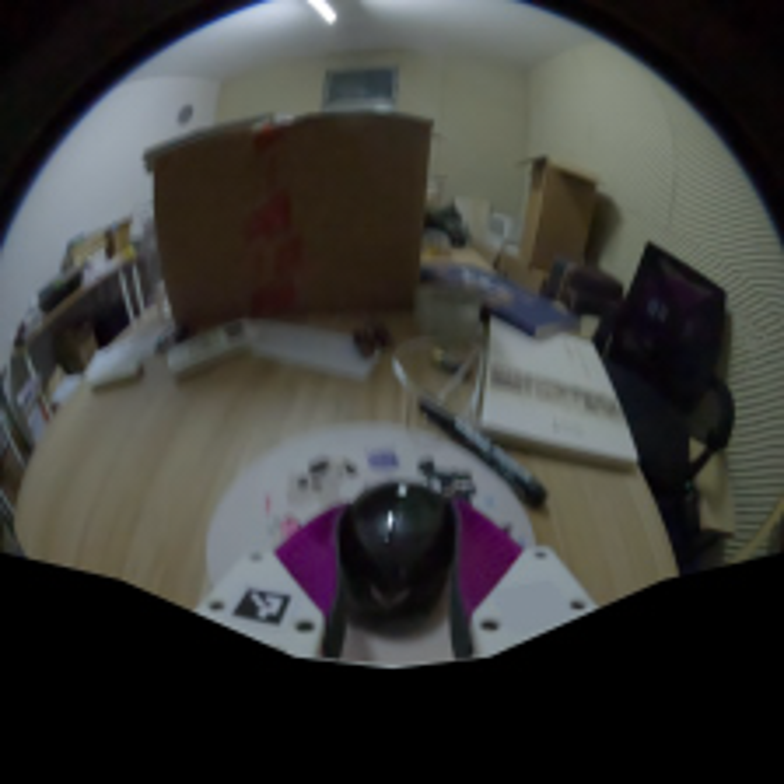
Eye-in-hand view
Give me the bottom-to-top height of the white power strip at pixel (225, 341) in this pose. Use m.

0.019 m

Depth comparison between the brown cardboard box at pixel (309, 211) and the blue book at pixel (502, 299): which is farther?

the blue book

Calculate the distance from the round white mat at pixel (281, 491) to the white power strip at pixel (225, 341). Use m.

0.247 m

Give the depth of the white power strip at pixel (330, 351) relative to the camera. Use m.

0.372 m

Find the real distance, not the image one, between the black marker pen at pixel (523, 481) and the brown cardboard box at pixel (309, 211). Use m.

0.399 m

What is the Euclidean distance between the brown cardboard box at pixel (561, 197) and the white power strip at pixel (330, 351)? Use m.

1.942 m

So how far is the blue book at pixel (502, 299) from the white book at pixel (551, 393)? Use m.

0.233 m

